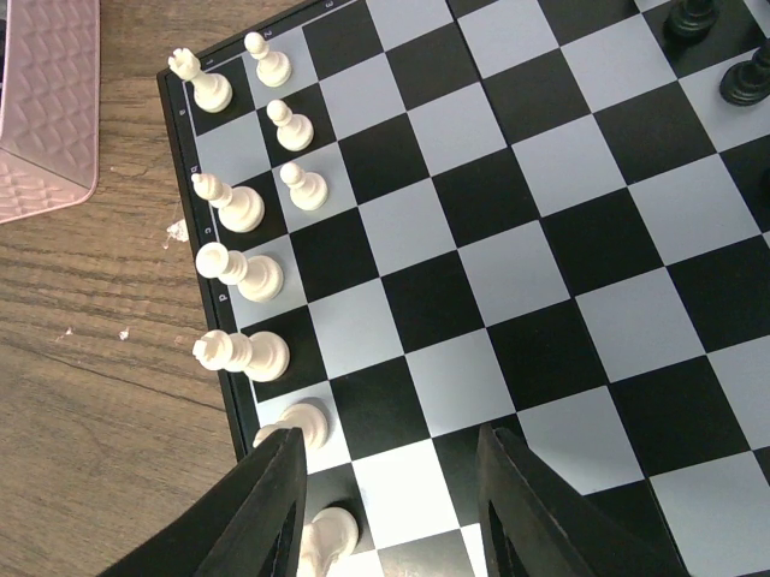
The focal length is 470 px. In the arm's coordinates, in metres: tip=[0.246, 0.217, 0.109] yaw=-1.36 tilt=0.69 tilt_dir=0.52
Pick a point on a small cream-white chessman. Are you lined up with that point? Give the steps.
Small cream-white chessman: pixel (212, 95)
Where the gripper would land if lowered vertically: (442, 429)
Offset right in the picture ≈ -0.100 m
Offset up in the picture ≈ 0.143 m
Picture right, in the arm's axes = (cos(yaw), sin(yaw)) = (cos(-1.36), sin(-1.36)) = (0.209, -0.978)
Picture up, in the arm's axes = (-sin(yaw), cos(yaw)) = (0.978, 0.209)
Move = offset right × picture right + offset up × picture up = -0.100 × (0.209, -0.978) + 0.143 × (0.978, 0.209) = (0.119, 0.128) m
New position = tip + move = (0.246, 0.217) + (0.119, 0.128) = (0.365, 0.345) m
Distance to move = √(0.119² + 0.128²) = 0.175 m
Lined up (within 0.02 m)? 0.175 ≥ 0.02, so no
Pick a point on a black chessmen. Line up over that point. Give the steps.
Black chessmen: pixel (691, 21)
Where the gripper would land if lowered vertically: (442, 429)
Offset right in the picture ≈ 0.093 m
Offset up in the picture ≈ 0.145 m
Picture right, in the arm's axes = (cos(yaw), sin(yaw)) = (cos(-1.36), sin(-1.36)) = (0.209, -0.978)
Picture up, in the arm's axes = (-sin(yaw), cos(yaw)) = (0.978, 0.209)
Move = offset right × picture right + offset up × picture up = 0.093 × (0.209, -0.978) + 0.145 × (0.978, 0.209) = (0.161, -0.061) m
New position = tip + move = (0.246, 0.217) + (0.161, -0.061) = (0.407, 0.156) m
Distance to move = √(0.161² + (-0.061)²) = 0.172 m
Lined up to begin with (within 0.02 m)? 0.172 ≥ 0.02, so no
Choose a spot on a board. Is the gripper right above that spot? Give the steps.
Board: pixel (533, 257)
Where the gripper would land if lowered vertically: (442, 429)
Offset right in the picture ≈ 0.035 m
Offset up in the picture ≈ 0.061 m
Picture right, in the arm's axes = (cos(yaw), sin(yaw)) = (cos(-1.36), sin(-1.36)) = (0.209, -0.978)
Picture up, in the arm's axes = (-sin(yaw), cos(yaw)) = (0.978, 0.209)
Move = offset right × picture right + offset up × picture up = 0.035 × (0.209, -0.978) + 0.061 × (0.978, 0.209) = (0.067, -0.021) m
New position = tip + move = (0.246, 0.217) + (0.067, -0.021) = (0.313, 0.196) m
Distance to move = √(0.067² + (-0.021)²) = 0.070 m
Lined up (within 0.02 m)? 0.070 ≥ 0.02, so no
